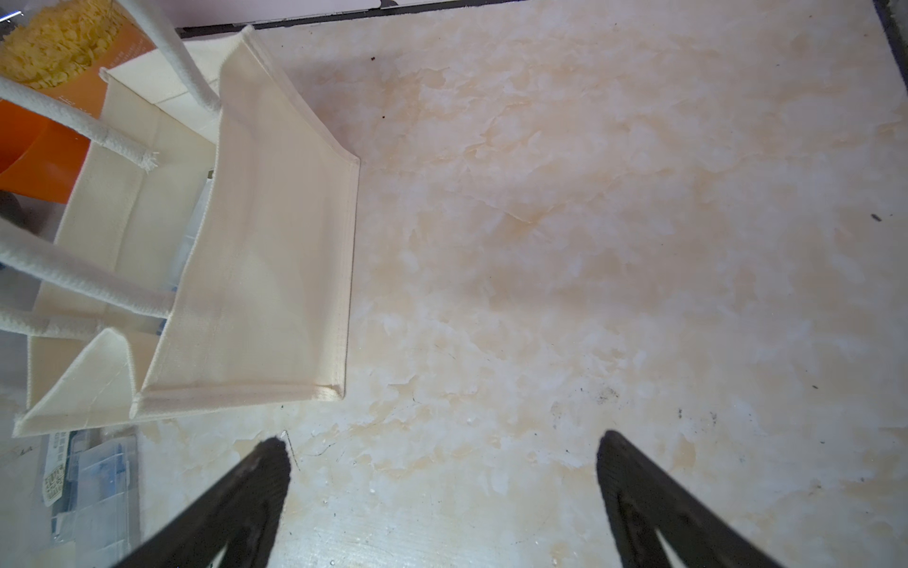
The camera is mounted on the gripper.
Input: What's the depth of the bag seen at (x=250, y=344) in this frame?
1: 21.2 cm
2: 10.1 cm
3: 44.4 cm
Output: 1
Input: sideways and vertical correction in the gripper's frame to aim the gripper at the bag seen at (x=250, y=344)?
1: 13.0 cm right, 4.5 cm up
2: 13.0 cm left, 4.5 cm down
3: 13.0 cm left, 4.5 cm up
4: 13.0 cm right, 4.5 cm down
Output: 2
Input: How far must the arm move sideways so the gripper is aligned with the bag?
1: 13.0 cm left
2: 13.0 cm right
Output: 1
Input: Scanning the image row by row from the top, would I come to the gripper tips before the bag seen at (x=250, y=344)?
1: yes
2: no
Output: 2
